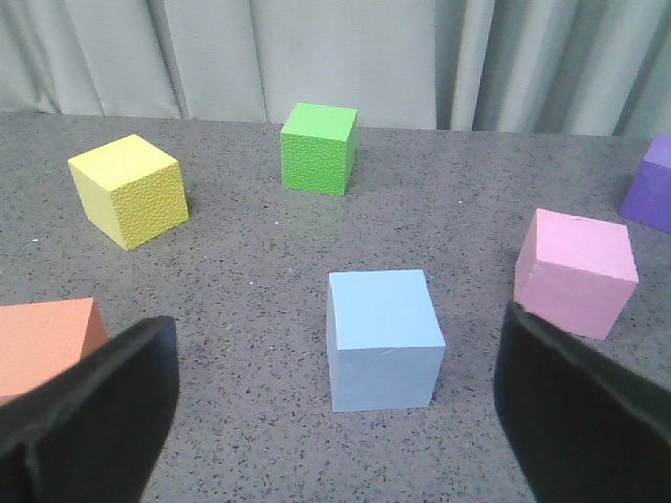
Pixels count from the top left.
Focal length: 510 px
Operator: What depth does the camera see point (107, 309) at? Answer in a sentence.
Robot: Measured from the camera, point (107, 309) is 37.0 cm away.
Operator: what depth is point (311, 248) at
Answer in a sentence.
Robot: Point (311, 248) is at a depth of 42.8 cm.
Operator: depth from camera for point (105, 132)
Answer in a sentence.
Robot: The z-distance from the camera to point (105, 132) is 56.0 cm.
